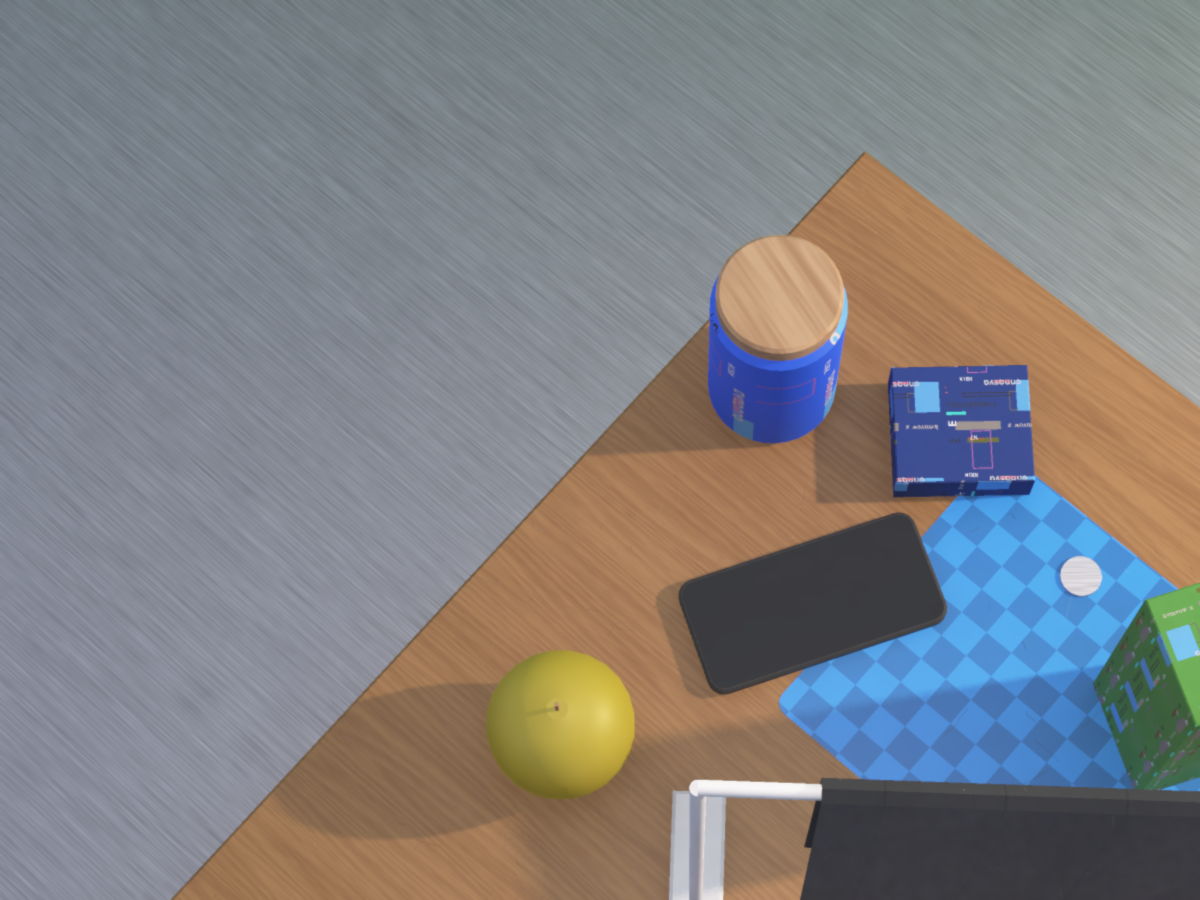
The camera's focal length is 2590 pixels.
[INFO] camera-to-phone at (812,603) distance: 1.5 m
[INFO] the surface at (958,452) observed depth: 1.5 m
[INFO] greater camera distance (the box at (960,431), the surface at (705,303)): The surface at (705,303)
